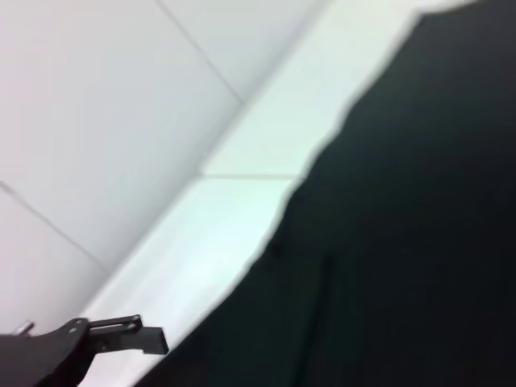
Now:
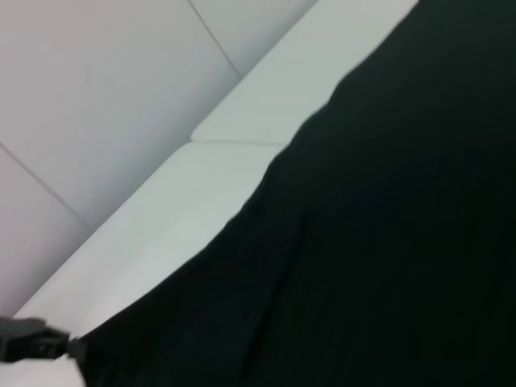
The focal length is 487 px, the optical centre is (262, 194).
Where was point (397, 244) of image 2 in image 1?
[428, 287]
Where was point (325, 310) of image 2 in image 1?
[358, 361]
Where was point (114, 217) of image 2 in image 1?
[129, 259]
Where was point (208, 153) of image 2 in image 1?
[220, 189]
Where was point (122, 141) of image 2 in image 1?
[132, 181]
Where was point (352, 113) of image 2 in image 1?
[365, 144]
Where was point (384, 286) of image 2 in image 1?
[419, 334]
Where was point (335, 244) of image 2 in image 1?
[362, 287]
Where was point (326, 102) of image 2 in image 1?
[337, 133]
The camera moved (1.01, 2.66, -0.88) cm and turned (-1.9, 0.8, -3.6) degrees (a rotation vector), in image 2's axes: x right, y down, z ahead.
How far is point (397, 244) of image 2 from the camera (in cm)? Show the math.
Match in image 1: (428, 287)
Lens distortion: small
With the camera's turn undone = (428, 287) rotated by (1.9, -0.8, 3.6) degrees = (414, 280)
Shift in y = 280 - 244 = 36 px
Pixels from centre = 280 - 194 = 86 px
Depth = (focal length * move down - pixels from centre * move ahead) / shift = (487 * 2.66 - 86 * (-0.88)) / 36 = (1295.42 - (-75.68)) / 36 = 1371.1 / 36 = 38.1 cm
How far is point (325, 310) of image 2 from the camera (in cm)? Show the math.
Match in image 1: (358, 361)
Lens distortion: small
With the camera's turn undone = (358, 361) rotated by (1.9, -0.8, 3.6) degrees = (340, 348)
Shift in y = 348 - 310 = 38 px
Pixels from centre = 348 - 194 = 154 px
Depth = (focal length * move down - pixels from centre * move ahead) / shift = (487 * 2.66 - 154 * (-0.88)) / 38 = (1295.42 - (-135.52)) / 38 = 1430.94 / 38 = 37.7 cm
